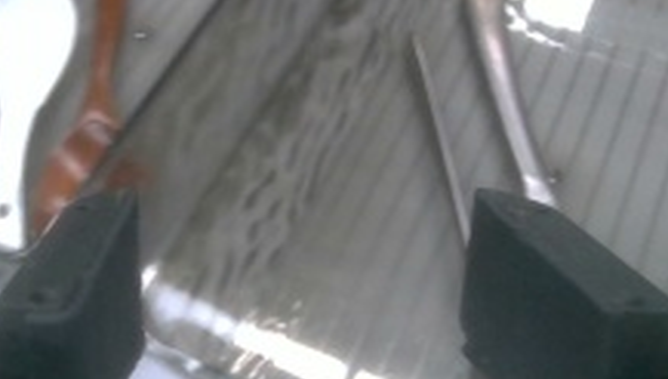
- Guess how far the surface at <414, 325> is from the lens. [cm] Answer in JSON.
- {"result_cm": 22.9}
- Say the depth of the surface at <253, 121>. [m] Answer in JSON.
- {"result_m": 0.182}
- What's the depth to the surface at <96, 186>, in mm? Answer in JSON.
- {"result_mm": 174}
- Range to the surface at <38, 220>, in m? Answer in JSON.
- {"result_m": 0.241}
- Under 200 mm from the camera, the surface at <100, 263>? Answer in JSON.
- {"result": true}
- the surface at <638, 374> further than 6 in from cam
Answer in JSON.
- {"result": false}
